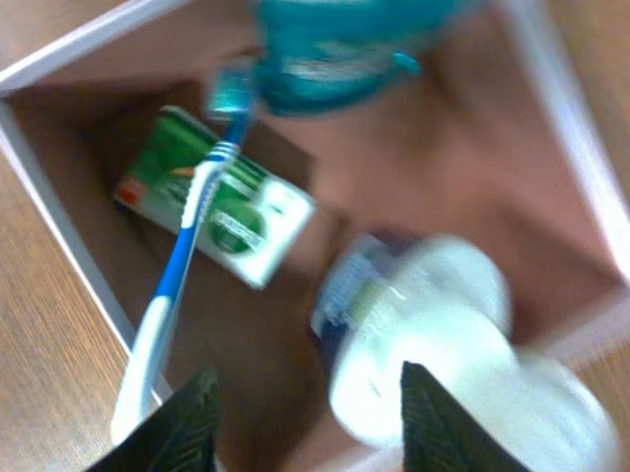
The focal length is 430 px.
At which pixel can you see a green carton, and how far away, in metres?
(221, 198), 0.208 metres

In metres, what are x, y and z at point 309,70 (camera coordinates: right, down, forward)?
(-0.002, -0.063, 0.161)

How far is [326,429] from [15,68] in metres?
0.196

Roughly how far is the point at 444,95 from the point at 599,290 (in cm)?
13.1

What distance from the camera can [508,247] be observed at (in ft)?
0.809

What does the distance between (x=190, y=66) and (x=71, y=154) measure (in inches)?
2.87

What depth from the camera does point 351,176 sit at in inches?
9.66

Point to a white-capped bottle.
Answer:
(435, 348)

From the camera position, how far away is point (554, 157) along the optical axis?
0.188m

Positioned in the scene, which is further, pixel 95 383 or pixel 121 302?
pixel 95 383

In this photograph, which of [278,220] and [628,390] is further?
[628,390]

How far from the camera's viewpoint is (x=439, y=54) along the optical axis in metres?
0.245

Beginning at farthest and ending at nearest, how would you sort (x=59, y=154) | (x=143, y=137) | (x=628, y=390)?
(x=628, y=390) → (x=143, y=137) → (x=59, y=154)

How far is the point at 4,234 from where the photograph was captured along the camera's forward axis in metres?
0.227

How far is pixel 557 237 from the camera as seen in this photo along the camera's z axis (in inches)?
8.21

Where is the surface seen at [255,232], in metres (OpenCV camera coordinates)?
(-0.030, -0.002, 0.211)

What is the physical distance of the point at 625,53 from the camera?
26.1 centimetres

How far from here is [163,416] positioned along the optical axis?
6.9cm

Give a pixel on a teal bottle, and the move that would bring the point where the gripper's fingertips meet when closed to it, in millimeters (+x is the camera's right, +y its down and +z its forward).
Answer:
(335, 53), offset (10, -96, 48)

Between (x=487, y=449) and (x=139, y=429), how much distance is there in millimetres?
52
